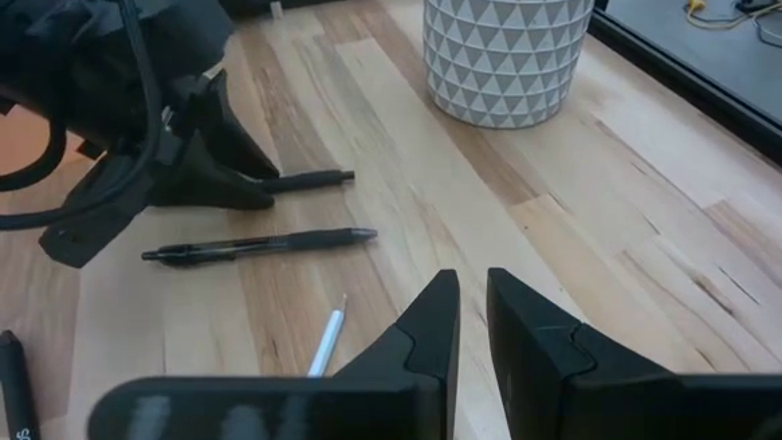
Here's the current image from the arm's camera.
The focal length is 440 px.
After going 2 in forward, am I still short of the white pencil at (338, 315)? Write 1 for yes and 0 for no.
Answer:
1
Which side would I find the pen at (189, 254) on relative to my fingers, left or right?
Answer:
left
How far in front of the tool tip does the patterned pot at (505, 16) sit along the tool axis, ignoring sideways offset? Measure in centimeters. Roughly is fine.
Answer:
22 cm
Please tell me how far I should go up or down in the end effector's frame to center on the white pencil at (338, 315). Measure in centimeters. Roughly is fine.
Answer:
9 cm down
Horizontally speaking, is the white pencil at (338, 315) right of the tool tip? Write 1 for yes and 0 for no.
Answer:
0
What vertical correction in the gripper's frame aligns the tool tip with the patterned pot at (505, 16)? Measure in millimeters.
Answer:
74 mm up
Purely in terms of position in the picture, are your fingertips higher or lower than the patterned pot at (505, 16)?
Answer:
lower
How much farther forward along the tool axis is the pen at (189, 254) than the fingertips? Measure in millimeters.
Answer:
141 mm
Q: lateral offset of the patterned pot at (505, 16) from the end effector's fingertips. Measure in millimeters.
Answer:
39 mm right
